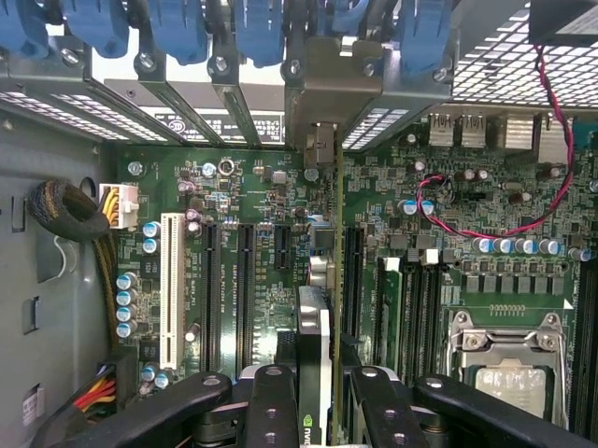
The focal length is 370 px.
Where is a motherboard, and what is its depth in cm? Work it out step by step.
Position in the image: (235, 229)
Edge pixels: (118, 234), (578, 284)
Apparent span = sqrt((578 - 118)^2 + (284 - 234)^2) = 463 px
Real span ≈ 27.4 cm
Distance from the camera = focal length * real span / apparent span = 370 * 27.4 / 463 = 21.9 cm
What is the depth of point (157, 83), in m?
0.104
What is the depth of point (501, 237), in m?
0.216
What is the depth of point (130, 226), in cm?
20.0
